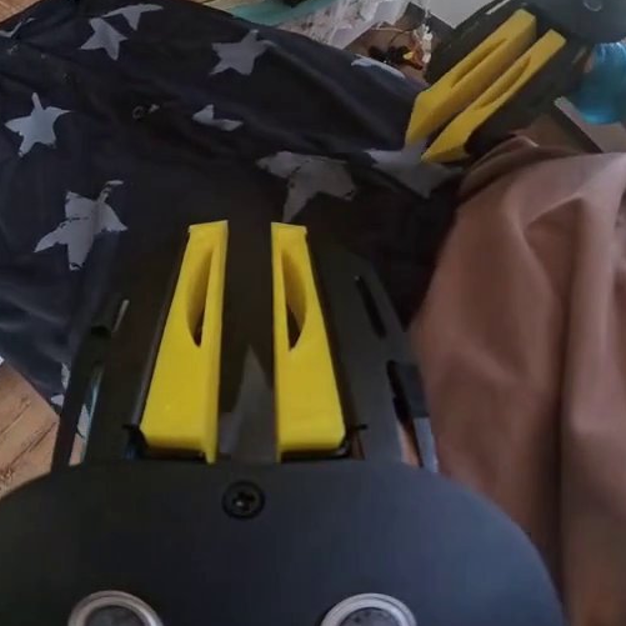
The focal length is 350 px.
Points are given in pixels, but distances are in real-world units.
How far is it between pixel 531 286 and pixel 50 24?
78.9cm

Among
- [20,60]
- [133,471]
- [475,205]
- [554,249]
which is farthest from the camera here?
[20,60]

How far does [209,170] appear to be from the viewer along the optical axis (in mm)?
372

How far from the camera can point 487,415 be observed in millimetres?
215

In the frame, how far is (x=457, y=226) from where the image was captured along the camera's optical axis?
31.2cm

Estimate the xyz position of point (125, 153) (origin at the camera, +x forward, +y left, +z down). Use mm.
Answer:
(378, 242, -200)

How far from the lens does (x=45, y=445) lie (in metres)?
0.979

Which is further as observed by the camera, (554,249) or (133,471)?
(554,249)

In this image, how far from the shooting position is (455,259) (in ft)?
0.953

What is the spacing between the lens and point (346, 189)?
348 mm

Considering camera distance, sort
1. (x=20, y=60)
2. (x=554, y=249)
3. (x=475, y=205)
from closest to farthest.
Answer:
(x=554, y=249) < (x=475, y=205) < (x=20, y=60)

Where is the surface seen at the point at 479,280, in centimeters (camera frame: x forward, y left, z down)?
(26.1, -12.9, -2.0)

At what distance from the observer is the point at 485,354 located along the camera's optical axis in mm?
234

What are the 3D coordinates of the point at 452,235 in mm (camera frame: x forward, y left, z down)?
(311, -131, -66)

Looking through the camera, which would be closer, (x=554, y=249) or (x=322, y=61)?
(x=554, y=249)

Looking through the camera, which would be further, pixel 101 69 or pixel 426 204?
pixel 101 69

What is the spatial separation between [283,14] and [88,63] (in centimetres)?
53.6

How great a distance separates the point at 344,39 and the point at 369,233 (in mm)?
1440

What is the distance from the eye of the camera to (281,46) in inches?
17.00

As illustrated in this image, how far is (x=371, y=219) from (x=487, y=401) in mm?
198

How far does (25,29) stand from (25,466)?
1.331 m

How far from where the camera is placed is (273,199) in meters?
0.348

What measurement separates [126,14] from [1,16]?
412 millimetres
